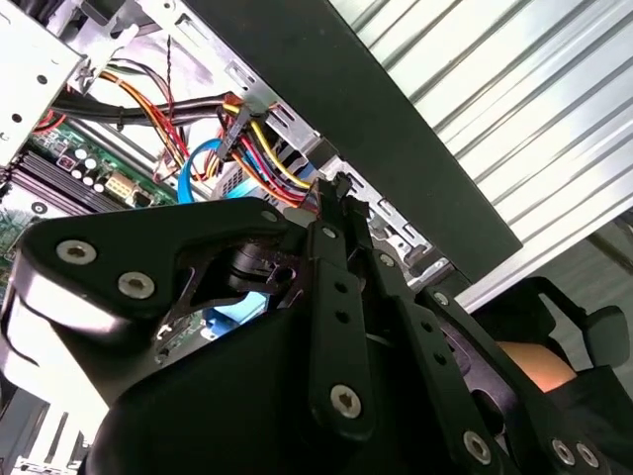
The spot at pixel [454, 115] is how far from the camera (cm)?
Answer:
It's about 36.0 cm away.
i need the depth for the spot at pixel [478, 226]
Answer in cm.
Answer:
It's roughly 20.7 cm from the lens.
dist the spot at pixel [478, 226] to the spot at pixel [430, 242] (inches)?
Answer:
About 1.0 in.
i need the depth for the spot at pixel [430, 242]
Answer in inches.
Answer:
Estimated at 8.4 in.
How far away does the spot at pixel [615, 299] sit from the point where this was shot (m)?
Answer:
That's 1.846 m.
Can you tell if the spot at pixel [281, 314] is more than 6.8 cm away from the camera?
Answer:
yes
